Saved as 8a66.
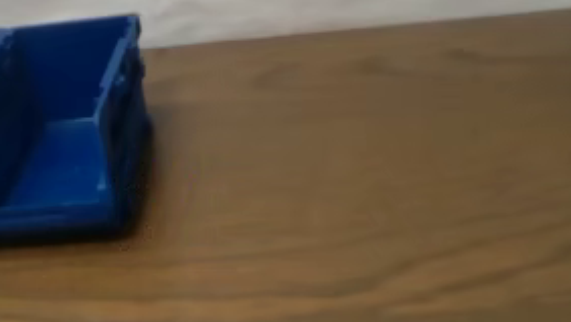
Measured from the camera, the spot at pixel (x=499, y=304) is 330 millimetres away.
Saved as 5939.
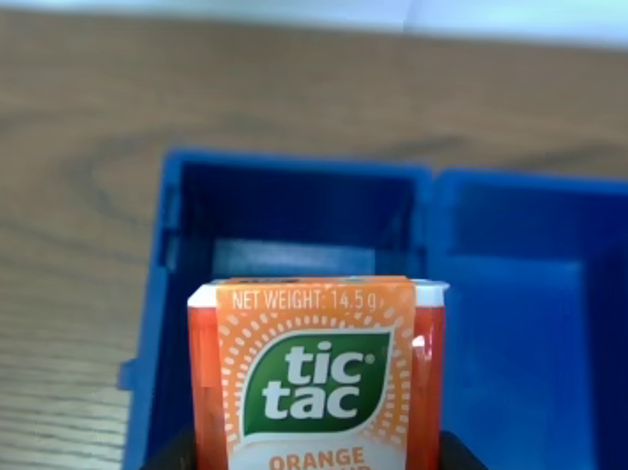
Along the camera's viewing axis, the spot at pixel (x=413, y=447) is 76 millimetres out.
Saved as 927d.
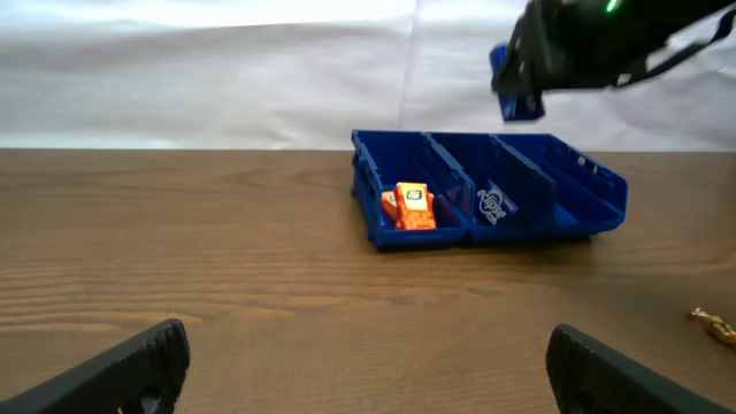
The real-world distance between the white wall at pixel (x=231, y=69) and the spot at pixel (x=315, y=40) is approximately 127 millimetres.
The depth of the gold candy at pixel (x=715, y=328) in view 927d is 338 millimetres.
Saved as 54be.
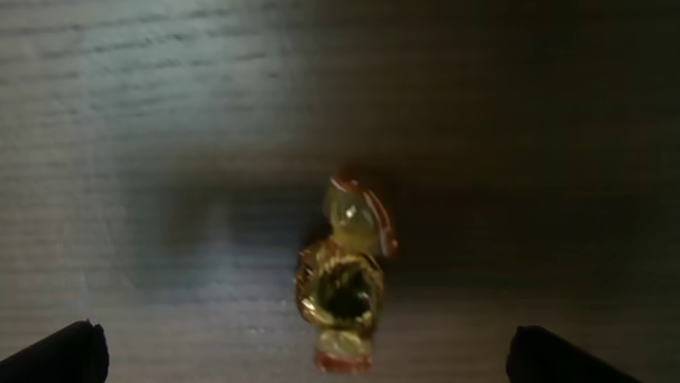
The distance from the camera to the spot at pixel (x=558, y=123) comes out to 110 millimetres.
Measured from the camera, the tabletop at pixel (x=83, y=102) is 100 millimetres away.
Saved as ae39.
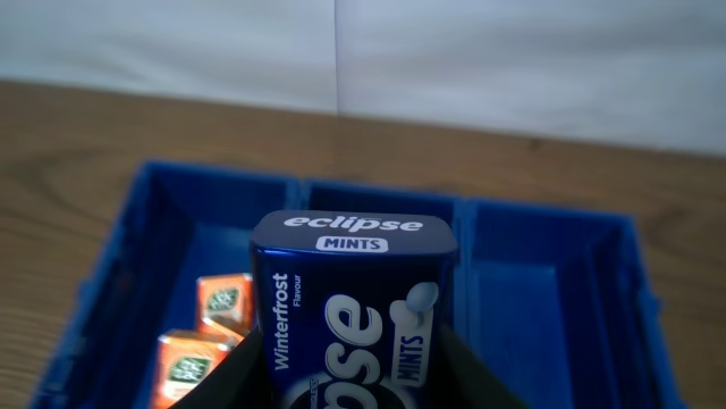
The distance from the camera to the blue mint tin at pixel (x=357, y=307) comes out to 68 millimetres.
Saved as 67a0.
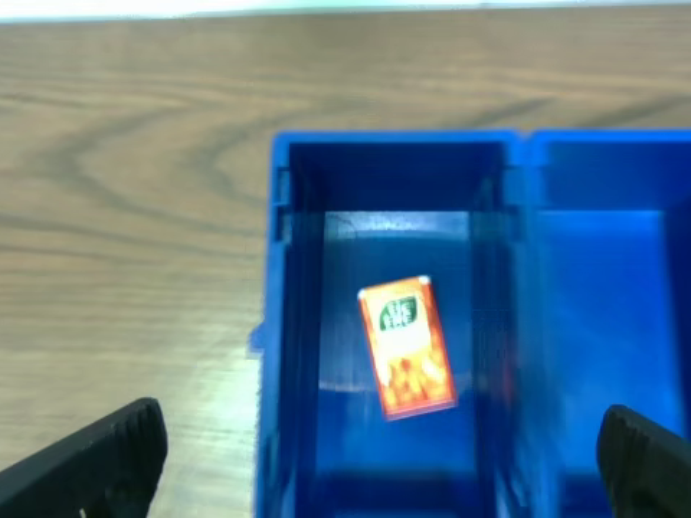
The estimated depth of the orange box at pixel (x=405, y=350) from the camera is 220 millimetres.
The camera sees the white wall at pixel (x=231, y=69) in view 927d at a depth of 534 millimetres.
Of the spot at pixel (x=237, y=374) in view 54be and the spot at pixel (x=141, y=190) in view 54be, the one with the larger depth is the spot at pixel (x=237, y=374) in view 54be.
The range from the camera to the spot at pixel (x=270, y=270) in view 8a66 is 359 millimetres.
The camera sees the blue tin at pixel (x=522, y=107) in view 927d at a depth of 336 millimetres.
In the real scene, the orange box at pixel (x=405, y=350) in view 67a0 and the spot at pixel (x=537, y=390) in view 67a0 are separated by 74 millimetres, point to point.
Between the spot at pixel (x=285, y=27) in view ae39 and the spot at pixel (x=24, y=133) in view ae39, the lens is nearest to the spot at pixel (x=285, y=27) in view ae39.
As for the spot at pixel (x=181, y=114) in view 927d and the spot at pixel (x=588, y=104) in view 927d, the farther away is the spot at pixel (x=588, y=104) in view 927d.
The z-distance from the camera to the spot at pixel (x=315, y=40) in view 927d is 531 millimetres.
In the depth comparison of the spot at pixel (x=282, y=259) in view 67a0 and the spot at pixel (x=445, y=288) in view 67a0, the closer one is the spot at pixel (x=282, y=259) in view 67a0.
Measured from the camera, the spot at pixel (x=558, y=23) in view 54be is 101 millimetres away.
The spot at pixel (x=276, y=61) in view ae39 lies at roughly 305 millimetres from the camera.
